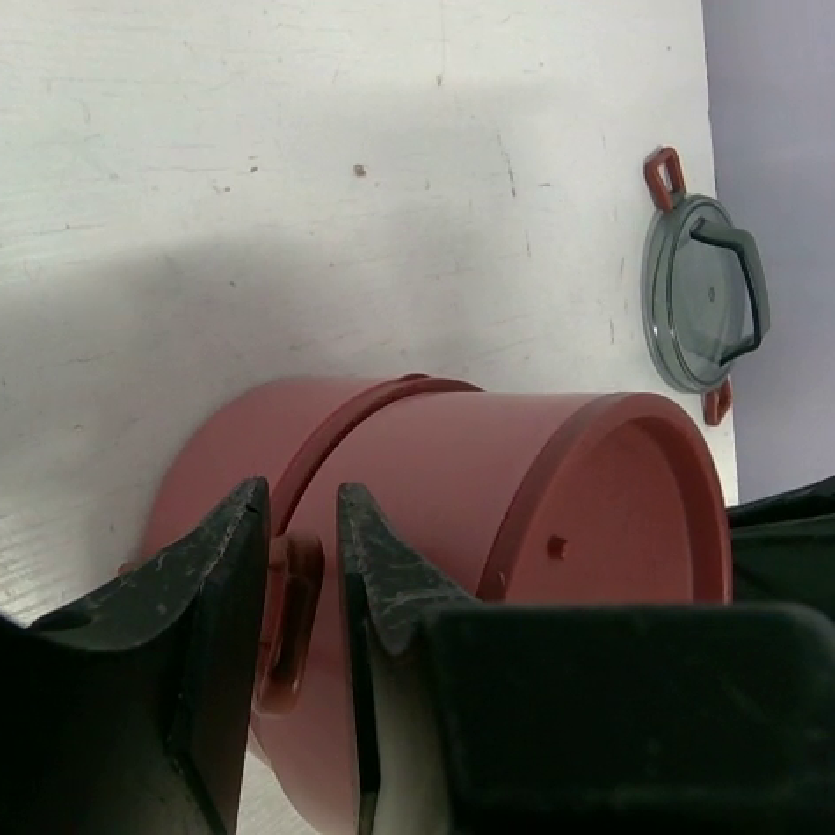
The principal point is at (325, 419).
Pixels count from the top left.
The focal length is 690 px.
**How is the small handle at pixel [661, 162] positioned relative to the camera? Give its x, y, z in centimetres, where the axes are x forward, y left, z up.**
(46.4, -22.8, 17.5)

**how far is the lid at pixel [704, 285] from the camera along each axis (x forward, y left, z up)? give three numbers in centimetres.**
(49.2, -27.1, 9.6)

